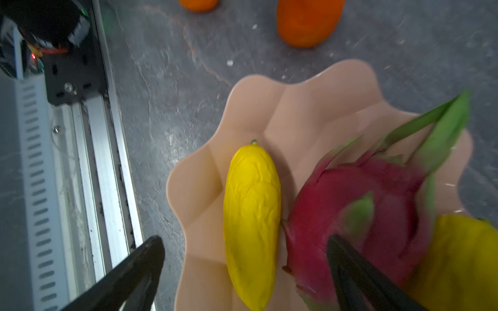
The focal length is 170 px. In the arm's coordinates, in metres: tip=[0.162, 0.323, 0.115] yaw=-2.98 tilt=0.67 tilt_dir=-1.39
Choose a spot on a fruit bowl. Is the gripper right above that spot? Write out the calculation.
Fruit bowl: pixel (296, 108)
Spot straight below the gripper: (244, 230)
Gap right in the picture ~ 0.052 m
Gap up in the picture ~ 0.103 m
Picture right, in the arm's axes = (cos(yaw), sin(yaw)) = (cos(-2.98), sin(-2.98)) = (-0.987, -0.161)
Picture up, in the arm's axes = (-sin(yaw), cos(yaw)) = (0.161, -0.987)
Move = gap right * picture right + gap up * picture up = 0.052 * (-0.987, -0.161) + 0.103 * (0.161, -0.987) = (-0.035, -0.110) m
Goal = tip + move = (0.162, 0.323) + (-0.035, -0.110) = (0.127, 0.213) m
Distance to move = sqrt((-0.035)**2 + (-0.110)**2) = 0.115 m
Lined up (within 0.02 m)? 0.115 >= 0.02, so no
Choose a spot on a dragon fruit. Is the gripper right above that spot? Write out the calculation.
Dragon fruit: pixel (358, 204)
Spot straight below the gripper: (244, 230)
Gap right in the picture ~ 0.074 m
Gap up in the picture ~ 0.019 m
Picture right, in the arm's axes = (cos(yaw), sin(yaw)) = (cos(-2.98), sin(-2.98)) = (-0.987, -0.161)
Picture up, in the arm's axes = (-sin(yaw), cos(yaw)) = (0.161, -0.987)
Move = gap right * picture right + gap up * picture up = 0.074 * (-0.987, -0.161) + 0.019 * (0.161, -0.987) = (-0.070, -0.031) m
Goal = tip + move = (0.162, 0.323) + (-0.070, -0.031) = (0.092, 0.292) m
Distance to move = sqrt((-0.070)**2 + (-0.031)**2) = 0.077 m
Lined up (within 0.02 m)? 0.077 >= 0.02, so no
